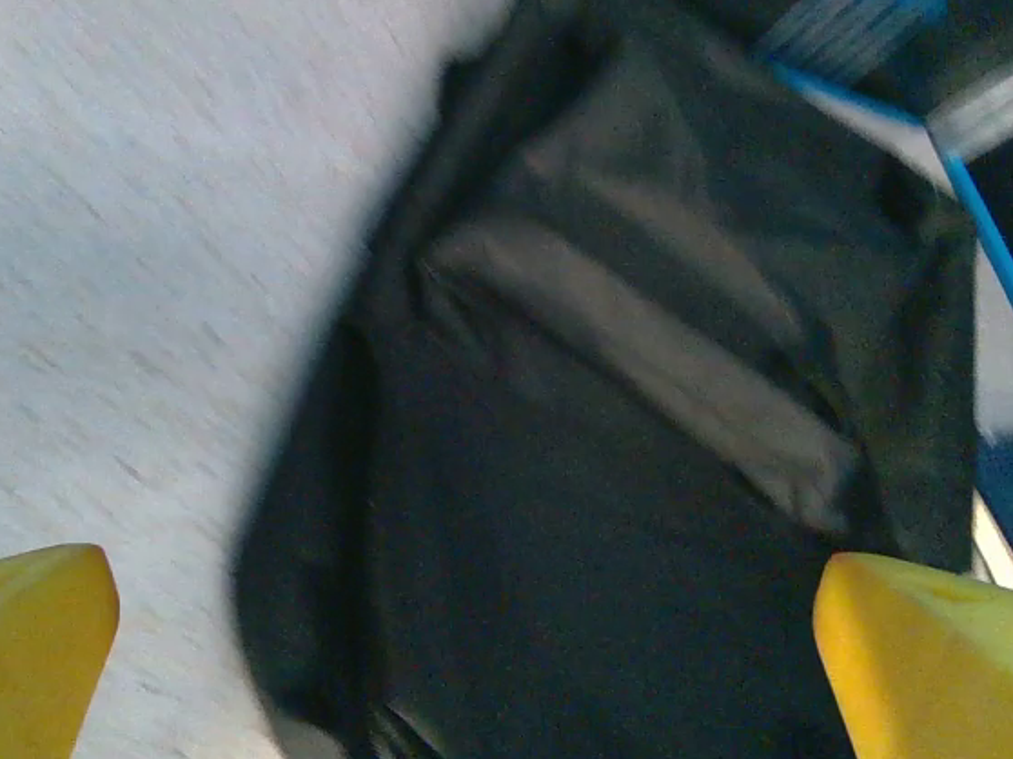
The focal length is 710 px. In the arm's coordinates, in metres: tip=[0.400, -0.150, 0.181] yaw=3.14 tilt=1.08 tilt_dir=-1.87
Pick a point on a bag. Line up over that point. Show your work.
Bag: at (636, 438)
Where the gripper would land: (211, 671)
Gap right in the image ~ 0.150 m
Gap up in the image ~ 0.093 m
Image right, in the arm's axes = (cos(yaw), sin(yaw)) = (cos(3.14), sin(3.14)) = (-1.000, 0.002)
Image up, in the arm's axes = (-sin(yaw), cos(yaw)) = (-0.002, -1.000)
Move = gap right * image right + gap up * image up = 0.150 * (-1.000, 0.002) + 0.093 * (-0.002, -1.000) = (-0.150, -0.093) m
Target = tip + move = (0.400, -0.150) + (-0.150, -0.093) = (0.250, -0.243) m
Length of the move = sqrt((-0.150)**2 + (-0.093)**2) = 0.176 m
Lined up before moving (within 0.02 m)? 0.176 >= 0.02, so no
